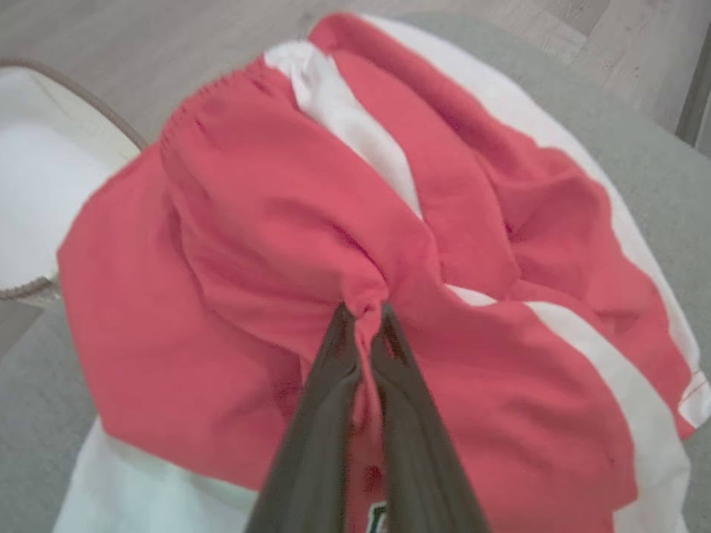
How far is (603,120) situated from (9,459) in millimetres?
381

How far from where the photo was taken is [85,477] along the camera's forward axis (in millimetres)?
120

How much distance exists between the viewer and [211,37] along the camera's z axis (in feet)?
2.65

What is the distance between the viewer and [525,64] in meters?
0.27

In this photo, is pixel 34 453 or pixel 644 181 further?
pixel 644 181

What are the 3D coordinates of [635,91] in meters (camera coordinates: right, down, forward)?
(0.697, -0.437, 0.888)

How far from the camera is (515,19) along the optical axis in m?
0.90

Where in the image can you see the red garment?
(244,244)

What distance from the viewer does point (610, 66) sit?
903 mm

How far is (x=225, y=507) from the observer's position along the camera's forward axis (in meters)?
0.12

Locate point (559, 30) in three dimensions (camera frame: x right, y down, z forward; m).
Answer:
(0.517, -0.599, 0.916)

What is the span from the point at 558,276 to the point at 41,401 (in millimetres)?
209

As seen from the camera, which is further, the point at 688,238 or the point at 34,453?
the point at 688,238

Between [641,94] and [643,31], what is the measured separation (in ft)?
0.88

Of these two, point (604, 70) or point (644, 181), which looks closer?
point (644, 181)

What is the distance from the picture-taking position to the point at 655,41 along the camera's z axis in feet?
3.23

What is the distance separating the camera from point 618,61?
918mm

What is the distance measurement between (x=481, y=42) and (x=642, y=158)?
0.14m
